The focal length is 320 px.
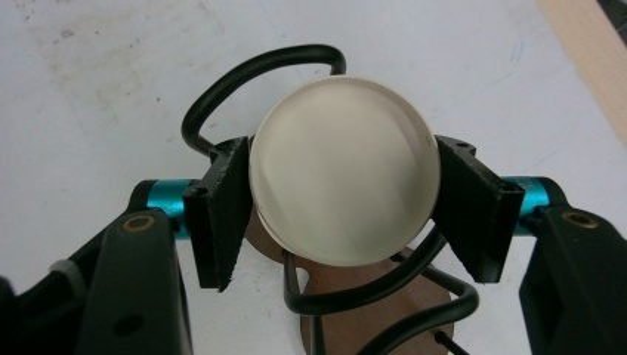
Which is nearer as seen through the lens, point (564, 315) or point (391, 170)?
point (564, 315)

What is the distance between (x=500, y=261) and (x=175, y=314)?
76mm

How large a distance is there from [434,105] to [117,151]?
0.236 m

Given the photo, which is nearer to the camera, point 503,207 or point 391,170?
point 503,207

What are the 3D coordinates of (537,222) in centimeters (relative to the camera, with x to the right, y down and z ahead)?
(5.6, 1.1, 7.9)

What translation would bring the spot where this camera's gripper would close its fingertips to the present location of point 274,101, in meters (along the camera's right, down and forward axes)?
(-0.037, -0.065, 0.126)

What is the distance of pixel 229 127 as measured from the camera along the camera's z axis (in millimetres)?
235

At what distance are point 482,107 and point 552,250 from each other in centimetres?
20.8

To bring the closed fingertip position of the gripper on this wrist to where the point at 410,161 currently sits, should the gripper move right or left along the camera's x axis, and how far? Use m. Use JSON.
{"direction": "right", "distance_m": 0.021}

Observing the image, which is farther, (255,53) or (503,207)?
(255,53)

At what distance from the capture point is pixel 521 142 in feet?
0.799

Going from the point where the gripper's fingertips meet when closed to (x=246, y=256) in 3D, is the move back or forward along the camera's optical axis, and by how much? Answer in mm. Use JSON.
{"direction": "forward", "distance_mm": 114}

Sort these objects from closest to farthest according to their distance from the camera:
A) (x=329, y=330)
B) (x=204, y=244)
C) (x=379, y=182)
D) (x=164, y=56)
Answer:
(x=204, y=244) < (x=379, y=182) < (x=329, y=330) < (x=164, y=56)

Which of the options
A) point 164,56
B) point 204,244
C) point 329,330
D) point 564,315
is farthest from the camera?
point 164,56

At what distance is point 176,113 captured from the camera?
23.4 cm

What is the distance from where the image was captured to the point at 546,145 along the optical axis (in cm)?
24.4

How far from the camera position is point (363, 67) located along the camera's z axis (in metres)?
0.244

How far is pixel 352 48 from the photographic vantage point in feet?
0.806

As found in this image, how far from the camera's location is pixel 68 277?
0.067m

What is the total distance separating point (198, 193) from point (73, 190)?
204 mm

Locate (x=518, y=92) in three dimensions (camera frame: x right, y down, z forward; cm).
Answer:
(16.1, -6.7, 24.8)

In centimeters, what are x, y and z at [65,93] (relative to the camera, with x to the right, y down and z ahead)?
(-17.9, -6.1, 23.1)

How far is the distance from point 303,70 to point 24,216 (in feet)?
0.731

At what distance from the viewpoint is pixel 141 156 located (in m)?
0.230

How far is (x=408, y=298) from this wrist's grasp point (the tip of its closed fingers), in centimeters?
14.5

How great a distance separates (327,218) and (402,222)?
0.023 meters

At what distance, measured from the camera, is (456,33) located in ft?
0.825
